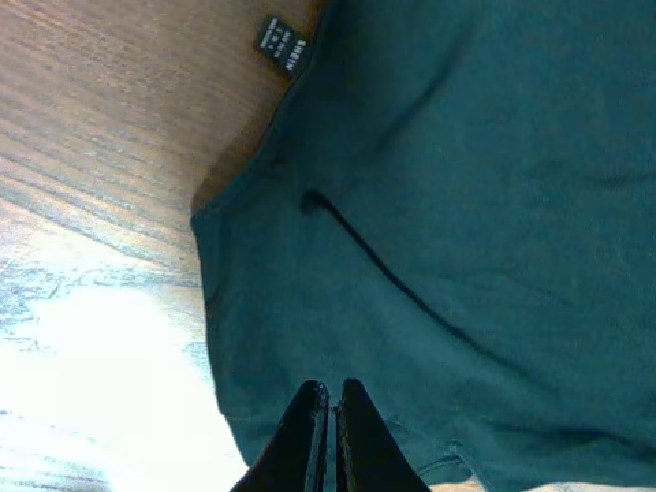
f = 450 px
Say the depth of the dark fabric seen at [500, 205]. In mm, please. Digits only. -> 248
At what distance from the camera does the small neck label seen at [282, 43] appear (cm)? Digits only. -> 20.0
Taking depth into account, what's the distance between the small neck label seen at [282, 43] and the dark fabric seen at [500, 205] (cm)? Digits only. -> 14.4
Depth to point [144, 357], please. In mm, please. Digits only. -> 193
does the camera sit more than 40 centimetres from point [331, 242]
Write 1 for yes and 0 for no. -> 0
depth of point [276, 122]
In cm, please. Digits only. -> 20.3
